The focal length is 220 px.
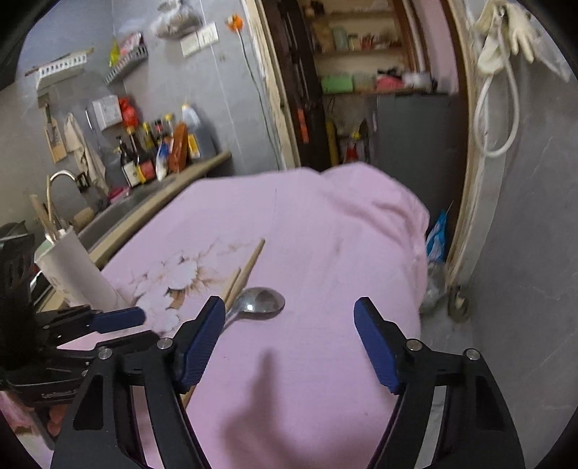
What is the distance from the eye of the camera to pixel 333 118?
69.84 inches

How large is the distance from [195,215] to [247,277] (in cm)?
21.3

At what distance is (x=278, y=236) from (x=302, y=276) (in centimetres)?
7.8

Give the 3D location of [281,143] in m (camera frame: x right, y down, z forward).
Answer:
(-0.017, -0.354, 0.755)

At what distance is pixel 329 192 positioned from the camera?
0.319 meters

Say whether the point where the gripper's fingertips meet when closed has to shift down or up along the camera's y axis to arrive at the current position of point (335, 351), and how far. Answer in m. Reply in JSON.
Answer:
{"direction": "down", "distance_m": 0.043}

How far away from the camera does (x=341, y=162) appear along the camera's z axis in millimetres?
1759

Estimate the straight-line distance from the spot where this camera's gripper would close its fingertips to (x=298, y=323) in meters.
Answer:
0.054

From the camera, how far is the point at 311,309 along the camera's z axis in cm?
18.0

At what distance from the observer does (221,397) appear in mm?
129

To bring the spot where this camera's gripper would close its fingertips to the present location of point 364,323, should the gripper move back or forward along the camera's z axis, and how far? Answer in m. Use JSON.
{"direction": "back", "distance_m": 0.032}

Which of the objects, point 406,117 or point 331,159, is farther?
point 331,159

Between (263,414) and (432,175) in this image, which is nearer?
(263,414)

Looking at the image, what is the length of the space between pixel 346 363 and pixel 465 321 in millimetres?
1021

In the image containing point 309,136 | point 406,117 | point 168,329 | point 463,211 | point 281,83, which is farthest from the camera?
point 309,136

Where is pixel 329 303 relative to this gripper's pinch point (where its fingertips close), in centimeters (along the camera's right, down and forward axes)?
(3.5, 1.6, 5.0)

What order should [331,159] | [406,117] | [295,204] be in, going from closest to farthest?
[295,204] < [406,117] < [331,159]

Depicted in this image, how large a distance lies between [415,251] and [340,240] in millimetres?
88

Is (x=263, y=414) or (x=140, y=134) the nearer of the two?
(x=263, y=414)

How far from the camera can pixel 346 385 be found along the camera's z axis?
119 mm

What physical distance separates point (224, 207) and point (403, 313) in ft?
1.048

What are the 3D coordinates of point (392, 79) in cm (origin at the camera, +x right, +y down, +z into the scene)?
(79.4, -121.5, 119.7)

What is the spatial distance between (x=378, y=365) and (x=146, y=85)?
1207mm

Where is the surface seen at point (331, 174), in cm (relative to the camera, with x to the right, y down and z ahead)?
(7.6, -11.2, 36.1)

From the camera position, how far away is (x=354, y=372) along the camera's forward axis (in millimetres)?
125

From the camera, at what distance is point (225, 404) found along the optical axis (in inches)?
4.89

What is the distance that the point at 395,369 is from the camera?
0.199 ft
